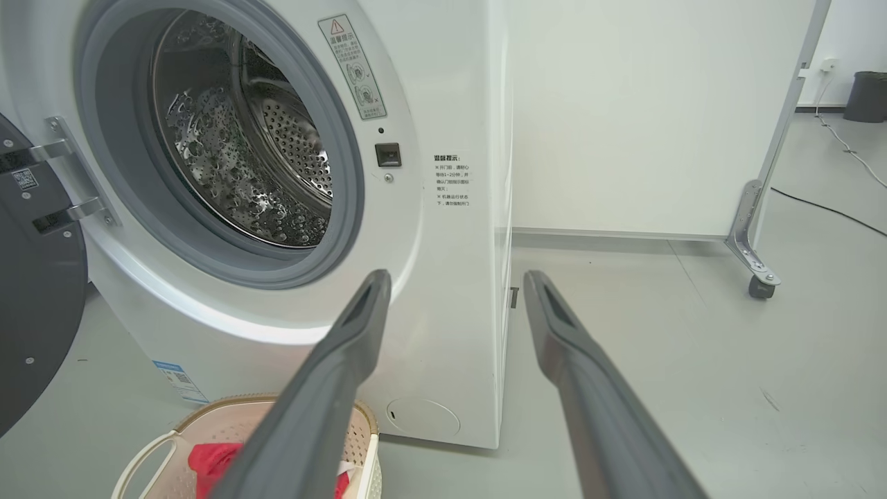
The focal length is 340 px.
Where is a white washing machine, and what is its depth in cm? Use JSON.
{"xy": [281, 158], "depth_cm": 74.2}
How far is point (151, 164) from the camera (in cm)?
41.7
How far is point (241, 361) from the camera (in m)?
0.496
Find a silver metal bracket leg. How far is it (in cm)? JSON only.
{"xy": [765, 281], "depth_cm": 73.4}
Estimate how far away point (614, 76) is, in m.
0.729
